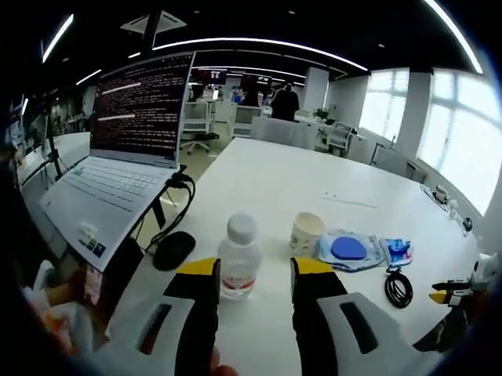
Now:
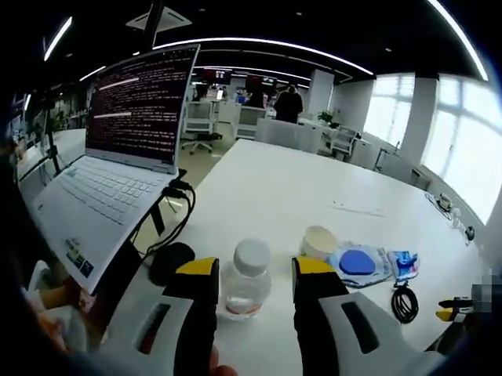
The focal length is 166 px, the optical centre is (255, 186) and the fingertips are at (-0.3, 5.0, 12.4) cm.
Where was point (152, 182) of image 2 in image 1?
[156, 175]
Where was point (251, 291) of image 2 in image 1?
[245, 262]
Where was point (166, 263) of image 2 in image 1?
[169, 252]
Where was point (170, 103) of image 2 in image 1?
[171, 105]
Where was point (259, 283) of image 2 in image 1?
[252, 253]
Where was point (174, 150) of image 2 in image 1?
[175, 147]
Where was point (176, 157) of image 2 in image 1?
[178, 154]
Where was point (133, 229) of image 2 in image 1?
[141, 214]
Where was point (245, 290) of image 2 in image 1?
[239, 262]
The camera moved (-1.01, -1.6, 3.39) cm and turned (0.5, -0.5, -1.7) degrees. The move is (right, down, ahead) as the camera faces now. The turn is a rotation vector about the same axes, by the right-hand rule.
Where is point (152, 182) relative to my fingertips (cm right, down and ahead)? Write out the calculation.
In image 1: (156, 175)
Lens distortion: too large to triangulate
Estimated depth ≈ 23.3 cm
Right of the camera ≈ -16.8 cm
Down from the camera ≈ -0.7 cm
Offset = (right, down, depth) - fingertips = (-16.8, -0.7, 23.3) - (-0.3, 5.0, 12.4) = (-16.5, -5.7, 10.9) cm
Is that point where the fingertips would close? no
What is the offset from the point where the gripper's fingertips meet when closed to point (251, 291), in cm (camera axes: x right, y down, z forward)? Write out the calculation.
In image 1: (245, 262)
Lens distortion: too large to triangulate
Estimated depth ≈ 13.2 cm
Right of the camera ≈ -0.4 cm
Down from the camera ≈ 9.7 cm
Offset = (right, down, depth) - fingertips = (-0.4, 9.7, 13.2) - (-0.3, 5.0, 12.4) = (-0.1, 4.7, 0.8) cm
Is that point where the fingertips would close? no
